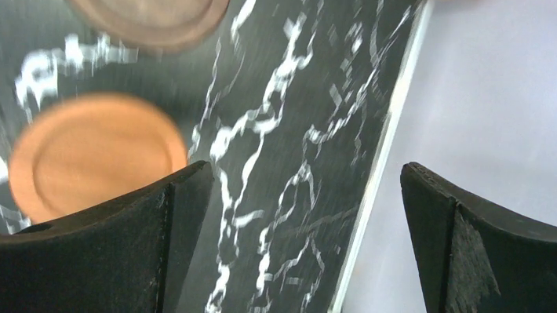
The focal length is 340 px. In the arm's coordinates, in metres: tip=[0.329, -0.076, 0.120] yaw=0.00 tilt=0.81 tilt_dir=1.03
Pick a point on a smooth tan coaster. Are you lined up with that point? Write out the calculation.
Smooth tan coaster: pixel (100, 146)
Spot straight below the gripper: (237, 125)
Error right in the picture: about -0.082 m
Error up in the picture: about -0.003 m
Picture right, in the arm's axes = (cos(yaw), sin(yaw)) = (cos(0.00), sin(0.00)) = (1.000, 0.000)
Picture up, in the arm's axes = (-sin(yaw), cos(yaw)) = (0.000, 1.000)
Move = error right * picture right + error up * picture up = -0.082 * (1.000, 0.000) + (-0.003) * (0.000, 1.000) = (-0.082, -0.003) m
New position = tip + move = (0.329, -0.076) + (-0.082, -0.003) = (0.247, -0.079) m
Length of the move = sqrt((-0.082)^2 + (-0.003)^2) = 0.082 m
Lined up (within 0.02 m)? 0.082 >= 0.02, so no
